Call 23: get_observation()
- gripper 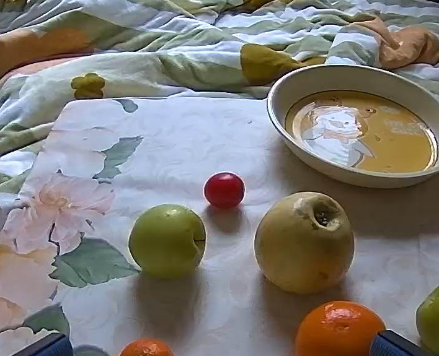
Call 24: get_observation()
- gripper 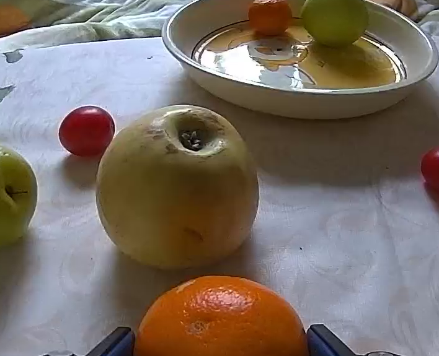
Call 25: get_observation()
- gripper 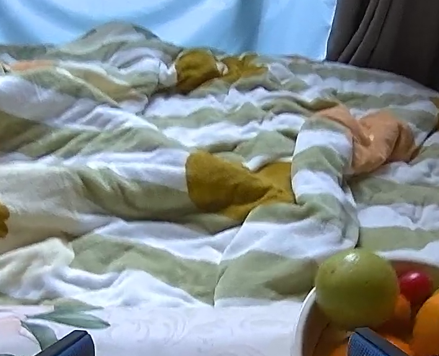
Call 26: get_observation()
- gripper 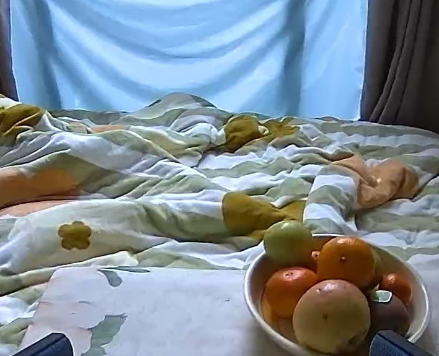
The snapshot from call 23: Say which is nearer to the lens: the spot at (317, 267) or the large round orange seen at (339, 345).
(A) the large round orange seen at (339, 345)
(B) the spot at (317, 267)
A
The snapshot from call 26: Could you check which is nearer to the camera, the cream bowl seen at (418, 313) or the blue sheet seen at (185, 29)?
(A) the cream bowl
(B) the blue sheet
A
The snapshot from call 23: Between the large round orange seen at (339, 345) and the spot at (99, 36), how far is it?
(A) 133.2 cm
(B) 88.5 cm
B
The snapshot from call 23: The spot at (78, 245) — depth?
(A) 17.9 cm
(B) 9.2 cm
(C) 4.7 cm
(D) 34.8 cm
D
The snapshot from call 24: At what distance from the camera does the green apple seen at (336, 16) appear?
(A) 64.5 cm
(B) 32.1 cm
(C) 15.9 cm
B
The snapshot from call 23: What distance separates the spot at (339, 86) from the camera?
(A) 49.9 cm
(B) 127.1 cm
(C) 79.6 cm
A
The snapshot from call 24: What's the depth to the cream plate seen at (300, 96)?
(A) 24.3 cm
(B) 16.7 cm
A
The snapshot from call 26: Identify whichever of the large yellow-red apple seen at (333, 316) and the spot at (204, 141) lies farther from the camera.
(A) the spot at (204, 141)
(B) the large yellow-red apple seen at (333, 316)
A
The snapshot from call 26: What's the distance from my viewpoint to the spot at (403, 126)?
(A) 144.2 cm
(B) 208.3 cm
A
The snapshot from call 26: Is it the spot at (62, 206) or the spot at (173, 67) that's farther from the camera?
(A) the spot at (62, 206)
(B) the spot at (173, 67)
B
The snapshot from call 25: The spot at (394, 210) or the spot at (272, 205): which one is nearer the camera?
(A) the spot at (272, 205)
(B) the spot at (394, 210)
A
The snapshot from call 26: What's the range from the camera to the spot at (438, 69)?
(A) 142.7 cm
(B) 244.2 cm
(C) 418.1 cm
A
